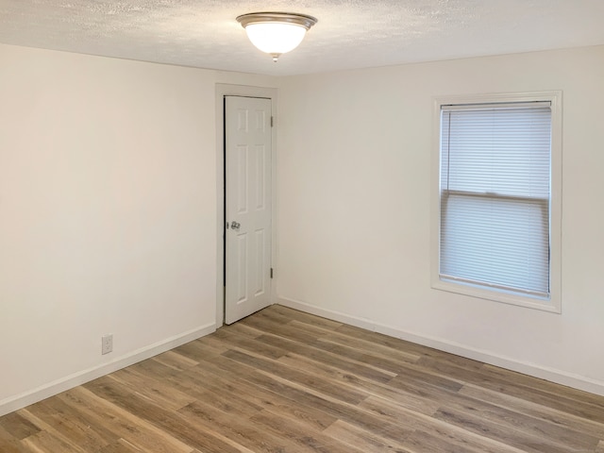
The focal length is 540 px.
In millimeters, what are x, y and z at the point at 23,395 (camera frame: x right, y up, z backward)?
(-1786, -1085, -3467)

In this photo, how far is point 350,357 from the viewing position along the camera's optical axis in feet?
14.1

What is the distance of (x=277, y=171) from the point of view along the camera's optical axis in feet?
17.6

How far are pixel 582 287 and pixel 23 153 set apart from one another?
375 cm

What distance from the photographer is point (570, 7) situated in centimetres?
239

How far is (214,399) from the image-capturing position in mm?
3619

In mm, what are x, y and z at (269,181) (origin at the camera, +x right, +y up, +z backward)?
(-319, 440, -5309)

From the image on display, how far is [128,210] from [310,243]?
72.5 inches

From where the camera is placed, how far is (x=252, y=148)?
199 inches

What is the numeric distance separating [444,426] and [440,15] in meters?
2.34

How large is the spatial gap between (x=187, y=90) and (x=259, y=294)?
2.08m

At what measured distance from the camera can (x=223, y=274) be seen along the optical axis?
4914 millimetres

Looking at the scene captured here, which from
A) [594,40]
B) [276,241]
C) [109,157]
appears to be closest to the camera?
[594,40]

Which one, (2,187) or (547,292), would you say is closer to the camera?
(2,187)

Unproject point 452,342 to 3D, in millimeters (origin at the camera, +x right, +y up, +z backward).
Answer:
(1209, -929, -4348)

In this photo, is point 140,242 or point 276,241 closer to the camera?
point 140,242

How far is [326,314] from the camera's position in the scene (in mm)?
5168

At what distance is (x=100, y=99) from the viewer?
3.76m

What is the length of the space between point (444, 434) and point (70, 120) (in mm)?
3094

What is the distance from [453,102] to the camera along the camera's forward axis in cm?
413

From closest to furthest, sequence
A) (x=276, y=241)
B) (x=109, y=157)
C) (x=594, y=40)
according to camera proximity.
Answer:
(x=594, y=40), (x=109, y=157), (x=276, y=241)

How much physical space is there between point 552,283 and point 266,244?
2.63 meters

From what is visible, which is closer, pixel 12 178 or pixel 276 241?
pixel 12 178
